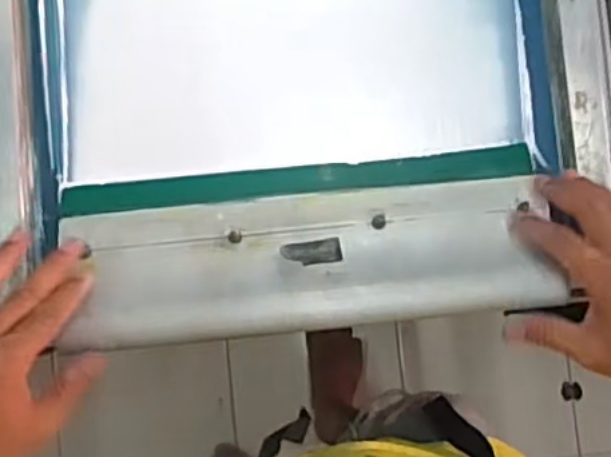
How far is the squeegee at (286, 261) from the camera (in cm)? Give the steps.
Opposite edges: (62, 339), (571, 290)
Real span: about 36.2 cm
Span in pixels = sqrt((571 - 62)^2 + (339 - 290)^2) = 511 px
Focal length: about 800 px
Depth = focal length * real span / span in pixels = 800 * 36.2 / 511 = 56.7 cm
